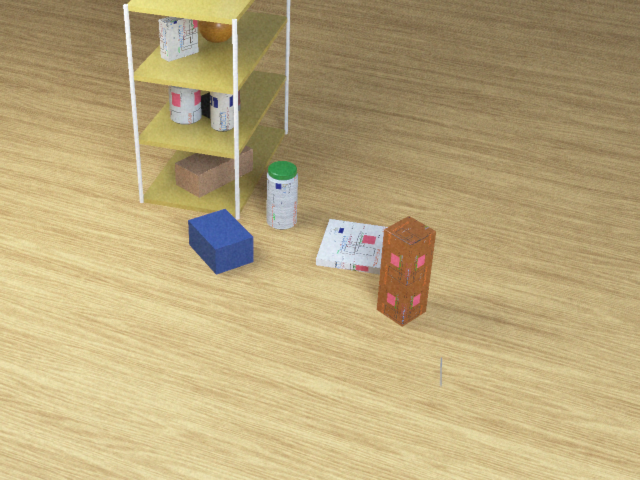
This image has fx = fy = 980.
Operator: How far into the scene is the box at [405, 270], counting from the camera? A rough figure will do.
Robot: 1.9 m.
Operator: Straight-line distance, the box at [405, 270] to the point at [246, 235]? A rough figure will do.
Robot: 0.4 m.
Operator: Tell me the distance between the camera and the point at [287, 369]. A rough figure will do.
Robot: 1.8 m.
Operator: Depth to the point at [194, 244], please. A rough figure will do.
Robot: 2.1 m.
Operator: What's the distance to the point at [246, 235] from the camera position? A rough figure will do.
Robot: 2.1 m.
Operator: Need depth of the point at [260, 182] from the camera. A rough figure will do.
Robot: 2.4 m.
